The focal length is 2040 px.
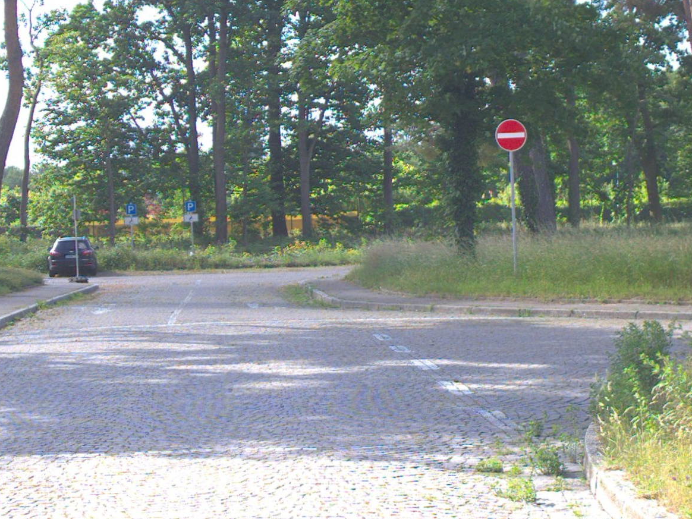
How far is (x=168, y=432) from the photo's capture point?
15040 millimetres

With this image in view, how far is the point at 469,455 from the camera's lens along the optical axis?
13.4 metres

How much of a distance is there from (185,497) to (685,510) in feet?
9.53

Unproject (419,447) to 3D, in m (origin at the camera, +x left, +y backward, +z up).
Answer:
(-0.50, -13.76, -1.26)

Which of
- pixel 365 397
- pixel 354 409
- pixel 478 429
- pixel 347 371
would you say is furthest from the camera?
pixel 347 371

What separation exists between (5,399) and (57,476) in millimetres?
5966

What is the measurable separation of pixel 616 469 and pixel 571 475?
2.71ft

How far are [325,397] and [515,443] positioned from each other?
3.92m

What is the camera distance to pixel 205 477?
40.4 feet

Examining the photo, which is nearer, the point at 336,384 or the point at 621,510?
the point at 621,510

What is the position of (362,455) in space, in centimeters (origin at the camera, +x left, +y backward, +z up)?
(-11, -1335, -127)

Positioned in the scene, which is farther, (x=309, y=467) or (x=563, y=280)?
(x=563, y=280)

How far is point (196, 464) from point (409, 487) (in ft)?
5.45

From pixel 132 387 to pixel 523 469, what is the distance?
7203mm

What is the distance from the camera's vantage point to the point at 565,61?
4310cm

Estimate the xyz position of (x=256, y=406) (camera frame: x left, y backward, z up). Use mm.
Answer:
(739, -16861, -1212)

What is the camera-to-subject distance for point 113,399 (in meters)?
17.9

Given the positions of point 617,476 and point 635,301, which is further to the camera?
point 635,301

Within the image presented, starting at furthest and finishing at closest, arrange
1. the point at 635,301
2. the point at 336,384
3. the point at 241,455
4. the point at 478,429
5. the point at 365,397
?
1. the point at 635,301
2. the point at 336,384
3. the point at 365,397
4. the point at 478,429
5. the point at 241,455

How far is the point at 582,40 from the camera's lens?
40009mm

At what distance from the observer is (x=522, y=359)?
21.9m

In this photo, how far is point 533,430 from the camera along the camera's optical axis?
582 inches

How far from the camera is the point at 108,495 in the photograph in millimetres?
11514
